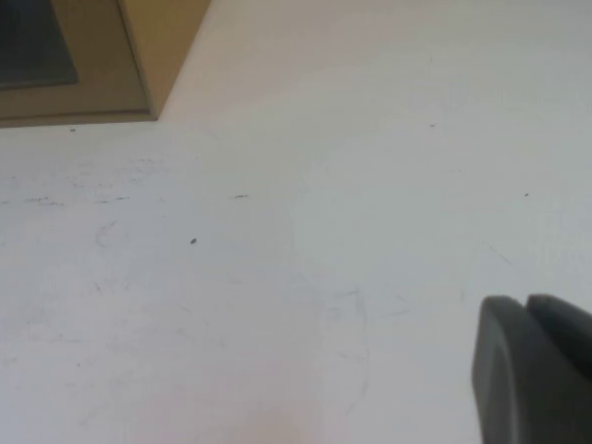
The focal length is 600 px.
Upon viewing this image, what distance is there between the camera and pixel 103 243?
35.3cm

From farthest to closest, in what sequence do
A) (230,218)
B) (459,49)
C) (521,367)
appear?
(459,49) → (230,218) → (521,367)

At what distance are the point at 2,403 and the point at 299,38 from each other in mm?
386

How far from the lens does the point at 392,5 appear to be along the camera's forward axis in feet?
1.868

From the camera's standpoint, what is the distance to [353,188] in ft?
1.200

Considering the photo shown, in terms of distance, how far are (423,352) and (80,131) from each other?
315 mm

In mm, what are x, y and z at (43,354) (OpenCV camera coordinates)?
(-122, 64, 293)

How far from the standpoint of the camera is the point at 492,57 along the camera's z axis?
18.51 inches

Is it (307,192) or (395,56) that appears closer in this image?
(307,192)

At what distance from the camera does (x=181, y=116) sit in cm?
45.7

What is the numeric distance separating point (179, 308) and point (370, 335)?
98 mm

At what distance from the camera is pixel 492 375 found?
0.347 feet

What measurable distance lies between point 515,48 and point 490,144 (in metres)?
0.137

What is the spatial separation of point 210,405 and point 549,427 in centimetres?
21.5

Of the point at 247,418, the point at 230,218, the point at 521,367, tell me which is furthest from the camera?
the point at 230,218

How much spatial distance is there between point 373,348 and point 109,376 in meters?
0.122

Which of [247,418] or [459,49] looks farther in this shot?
[459,49]

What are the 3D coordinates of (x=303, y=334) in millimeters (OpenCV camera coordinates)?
(4, 53, 283)

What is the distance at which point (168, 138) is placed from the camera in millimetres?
435

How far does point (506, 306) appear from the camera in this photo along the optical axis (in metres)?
0.106

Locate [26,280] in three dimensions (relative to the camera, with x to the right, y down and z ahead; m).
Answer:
(-0.150, 0.033, 0.336)

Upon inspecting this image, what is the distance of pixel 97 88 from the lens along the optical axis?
16.98 inches

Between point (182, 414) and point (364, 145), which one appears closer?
point (182, 414)
